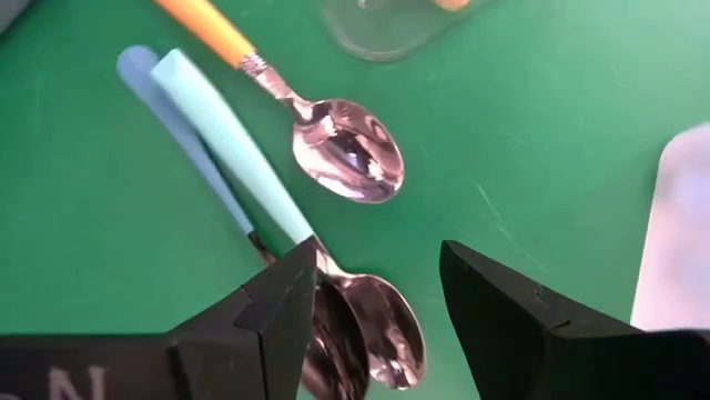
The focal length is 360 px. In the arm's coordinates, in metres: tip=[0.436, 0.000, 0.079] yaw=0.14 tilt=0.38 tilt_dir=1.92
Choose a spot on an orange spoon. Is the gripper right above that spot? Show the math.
Orange spoon: pixel (300, 106)
Where the gripper would land: (385, 235)
Gap right in the picture ≈ -0.042 m
Gap up in the picture ≈ 0.065 m
Picture right, in the arm's axes = (cos(yaw), sin(yaw)) = (cos(0.14), sin(0.14)) = (0.990, 0.140)
Picture up, in the arm's axes = (-sin(yaw), cos(yaw)) = (-0.140, 0.990)
Move = gap right × picture right + gap up × picture up = -0.042 × (0.990, 0.140) + 0.065 × (-0.140, 0.990) = (-0.051, 0.058) m
Goal = tip + move = (0.436, 0.000) + (-0.051, 0.058) = (0.385, 0.058) m
Distance to move = √((-0.051)² + 0.058²) = 0.077 m
Lined up (within 0.02 m)? 0.077 ≥ 0.02, so no
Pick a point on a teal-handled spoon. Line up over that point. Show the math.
Teal-handled spoon: pixel (255, 161)
Where the gripper would land: (385, 235)
Gap right in the picture ≈ -0.063 m
Gap up in the picture ≈ 0.036 m
Picture right, in the arm's axes = (cos(yaw), sin(yaw)) = (cos(0.14), sin(0.14)) = (0.990, 0.140)
Picture up, in the arm's axes = (-sin(yaw), cos(yaw)) = (-0.140, 0.990)
Move = gap right × picture right + gap up × picture up = -0.063 × (0.990, 0.140) + 0.036 × (-0.140, 0.990) = (-0.067, 0.027) m
Goal = tip + move = (0.436, 0.000) + (-0.067, 0.027) = (0.369, 0.027) m
Distance to move = √((-0.067)² + 0.027²) = 0.072 m
Lined up to begin with (within 0.02 m)? 0.072 ≥ 0.02, so no
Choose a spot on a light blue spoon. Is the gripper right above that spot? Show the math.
Light blue spoon: pixel (178, 122)
Where the gripper would land: (385, 235)
Gap right in the picture ≈ -0.104 m
Gap up in the picture ≈ 0.056 m
Picture right, in the arm's axes = (cos(yaw), sin(yaw)) = (cos(0.14), sin(0.14)) = (0.990, 0.140)
Picture up, in the arm's axes = (-sin(yaw), cos(yaw)) = (-0.140, 0.990)
Move = gap right × picture right + gap up × picture up = -0.104 × (0.990, 0.140) + 0.056 × (-0.140, 0.990) = (-0.111, 0.041) m
Goal = tip + move = (0.436, 0.000) + (-0.111, 0.041) = (0.325, 0.041) m
Distance to move = √((-0.111)² + 0.041²) = 0.118 m
Lined up (within 0.02 m)? 0.118 ≥ 0.02, so no
